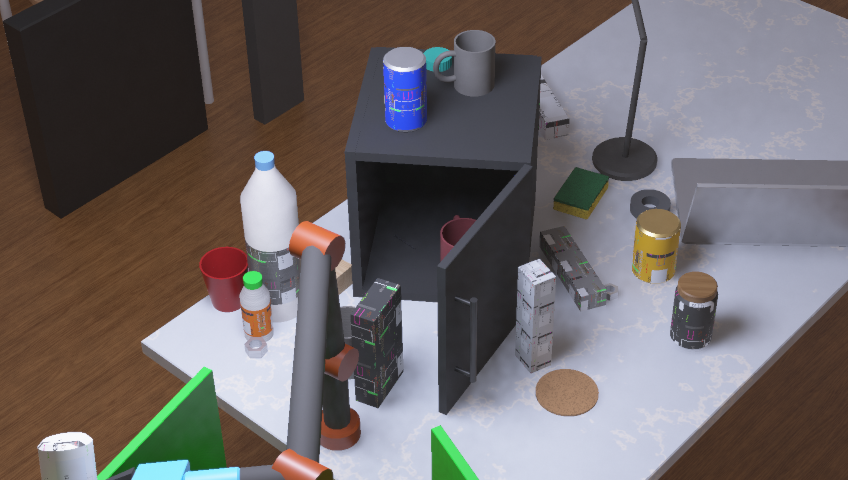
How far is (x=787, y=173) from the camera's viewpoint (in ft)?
9.20

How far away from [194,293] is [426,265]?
1084 millimetres

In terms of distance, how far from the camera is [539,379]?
243.0 cm

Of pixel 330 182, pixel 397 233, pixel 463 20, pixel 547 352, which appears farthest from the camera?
pixel 463 20

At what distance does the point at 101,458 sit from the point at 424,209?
950 mm

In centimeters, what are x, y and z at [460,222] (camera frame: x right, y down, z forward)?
(6.1, -2.9, 258.3)

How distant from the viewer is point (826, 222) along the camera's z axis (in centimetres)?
258.2

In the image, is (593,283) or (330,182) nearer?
(593,283)

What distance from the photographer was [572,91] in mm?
3028

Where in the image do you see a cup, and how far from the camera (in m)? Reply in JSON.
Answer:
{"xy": [224, 276], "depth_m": 2.586}

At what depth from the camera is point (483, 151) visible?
238.3 cm

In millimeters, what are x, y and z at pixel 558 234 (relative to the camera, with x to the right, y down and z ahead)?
(231, -9, 2648)

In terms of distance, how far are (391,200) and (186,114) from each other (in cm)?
133.5

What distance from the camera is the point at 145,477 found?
1.80 m

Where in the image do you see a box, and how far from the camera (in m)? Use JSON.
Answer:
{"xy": [573, 268], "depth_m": 2.582}

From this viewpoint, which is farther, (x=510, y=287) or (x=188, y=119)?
(x=188, y=119)

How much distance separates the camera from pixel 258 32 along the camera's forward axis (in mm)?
3865

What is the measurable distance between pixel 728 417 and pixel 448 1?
5.721 feet

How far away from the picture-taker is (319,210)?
3781 millimetres
